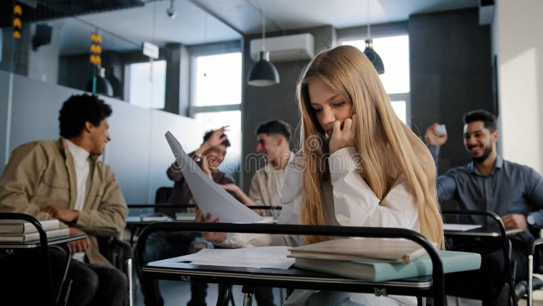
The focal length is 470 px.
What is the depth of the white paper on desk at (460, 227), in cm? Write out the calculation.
Edge pixels: (443, 226), (481, 227)
Actual size: about 19.2 cm
Size in the image = sqrt((481 - 443)^2 + (227 - 226)^2) = 38 px
Depth = focal length * actual size / size in the image = 470 * 19.2 / 38 = 237.5 cm
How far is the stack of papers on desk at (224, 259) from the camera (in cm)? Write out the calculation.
Edge pixels: (169, 260), (295, 259)
Actual size: about 25.5 cm
Size in the image = sqrt((295 - 169)^2 + (260 - 259)^2) = 126 px
Depth = focal length * actual size / size in the image = 470 * 25.5 / 126 = 95.1 cm
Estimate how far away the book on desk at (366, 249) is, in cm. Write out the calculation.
Edge pixels: (289, 250), (426, 251)
Actual size: about 22.8 cm
Size in the image = sqrt((426 - 289)^2 + (251 - 250)^2) = 137 px
Depth = focal length * actual size / size in the image = 470 * 22.8 / 137 = 78.2 cm
